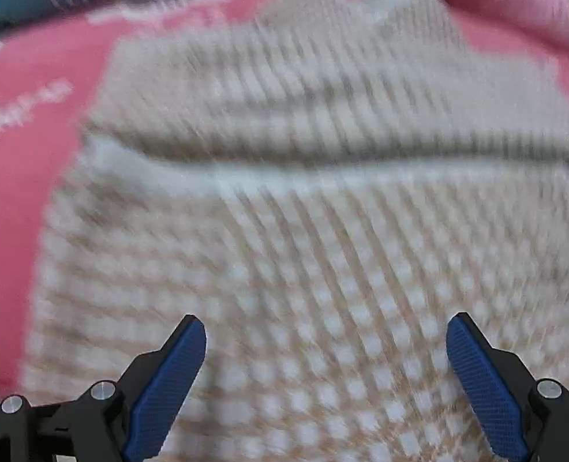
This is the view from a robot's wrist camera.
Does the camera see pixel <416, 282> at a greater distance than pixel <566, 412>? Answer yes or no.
yes

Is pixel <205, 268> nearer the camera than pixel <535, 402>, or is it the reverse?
pixel <535, 402>

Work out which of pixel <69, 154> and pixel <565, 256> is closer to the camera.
pixel <565, 256>

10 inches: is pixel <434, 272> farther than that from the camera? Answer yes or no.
no

